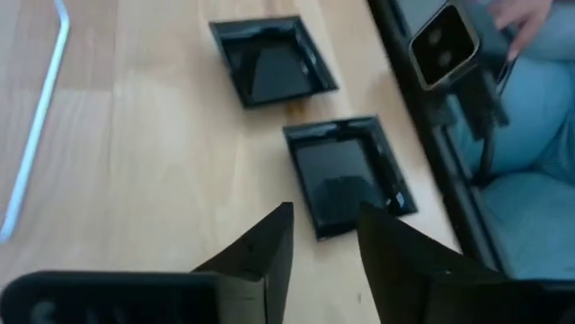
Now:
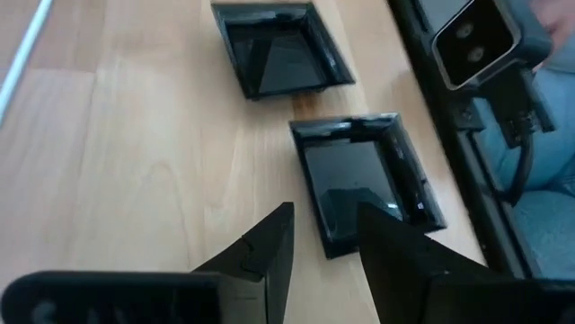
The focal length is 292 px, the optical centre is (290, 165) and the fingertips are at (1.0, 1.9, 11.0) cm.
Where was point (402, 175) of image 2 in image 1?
[382, 167]
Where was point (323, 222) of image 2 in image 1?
[314, 210]
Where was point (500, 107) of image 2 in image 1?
[467, 105]
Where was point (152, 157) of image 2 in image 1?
[167, 163]
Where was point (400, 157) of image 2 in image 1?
[380, 152]
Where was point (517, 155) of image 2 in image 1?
[481, 146]
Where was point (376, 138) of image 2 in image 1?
[359, 136]
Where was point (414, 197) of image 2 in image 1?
[392, 187]
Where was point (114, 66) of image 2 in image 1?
[129, 83]
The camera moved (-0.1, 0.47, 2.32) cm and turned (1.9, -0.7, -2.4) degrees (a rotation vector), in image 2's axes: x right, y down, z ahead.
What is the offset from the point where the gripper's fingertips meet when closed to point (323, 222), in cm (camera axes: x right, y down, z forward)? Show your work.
Match in image 1: (314, 210)
Lens distortion: small
With the camera's turn undone = (314, 210) rotated by (-1.9, 0.7, 2.4) degrees = (316, 221)
Parallax in x = 316 − 323 = -7 px, too small to triangulate
Depth ≈ 12.4 cm
Right of the camera = (x − centre x) × depth / focal length = (323 − 290) × 12.4 / 292 = 1.4 cm
Down from the camera = (y − centre y) × depth / focal length = (222 − 165) × 12.4 / 292 = 2.4 cm
Offset = (right, down, depth) − fingertips = (1.4, 2.4, 12.4) − (1.0, 1.9, 11.0) = (0.4, 0.5, 1.4) cm
Between the fingers? maybe
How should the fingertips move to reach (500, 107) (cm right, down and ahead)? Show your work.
Match in image 1: (467, 105)
Lens distortion: small
With the camera's turn undone = (467, 105) rotated by (-1.9, 0.7, 2.4) degrees = (473, 122)
Parallax in x = 473 − 500 = -27 px
Pixels from centre = 473 − 290 = 183 px
Depth = (focal length × move right − pixels from centre × move ahead) / parallax = (292 × (-0.1) − 183 × 2.32) / (-27) = (-29.2 − 424.56) / (-27) = -453.76 / (-27) = 16.8 cm
Right of the camera ≈ 12.3 cm
Down from the camera ≈ -3.3 cm
Offset = (right, down, depth) − fingertips = (12.3, -3.3, 16.8) − (1.0, 1.9, 11.0) = (11.3, -5.2, 5.8) cm
Between the fingers? no
